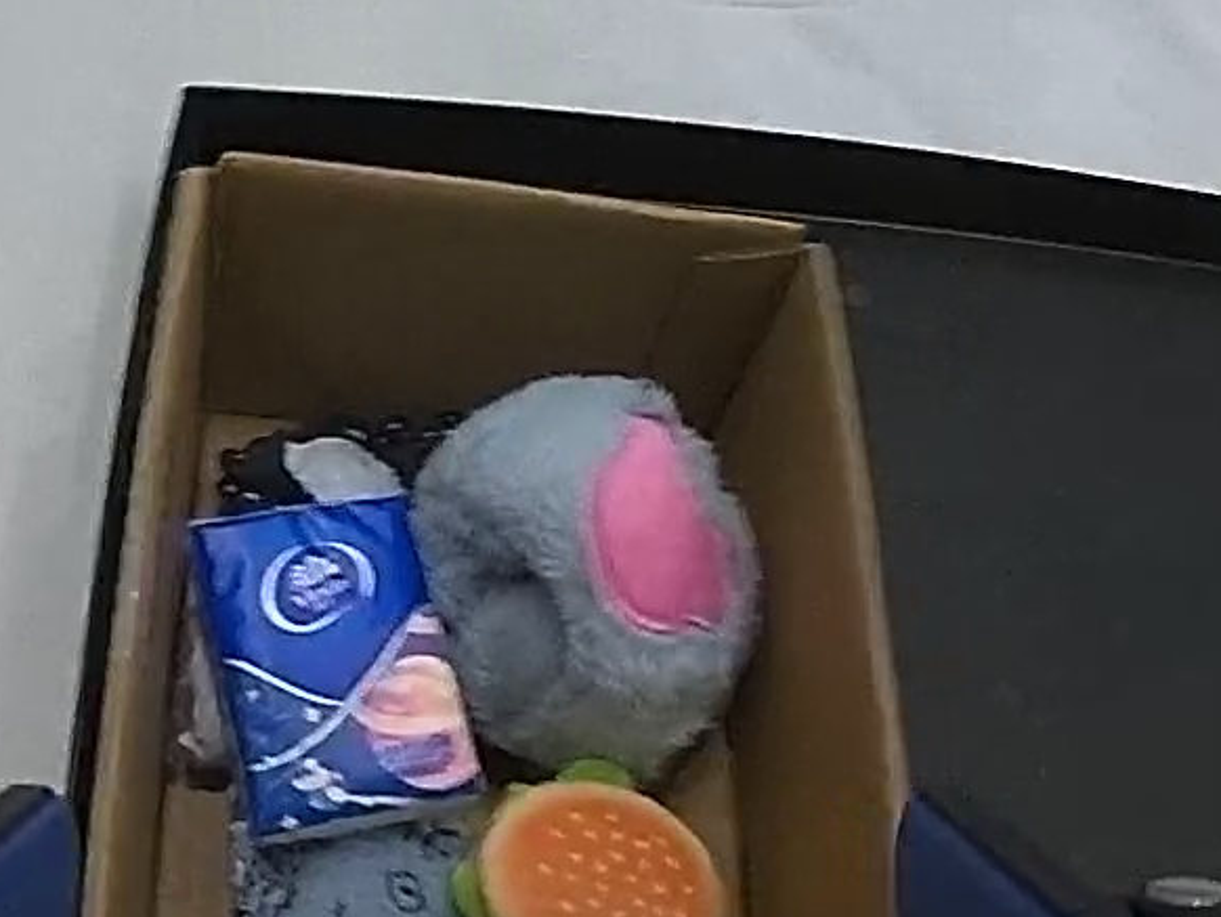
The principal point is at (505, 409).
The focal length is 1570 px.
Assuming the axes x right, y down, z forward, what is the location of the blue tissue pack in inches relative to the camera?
(-1.1, 2.0, 11.9)
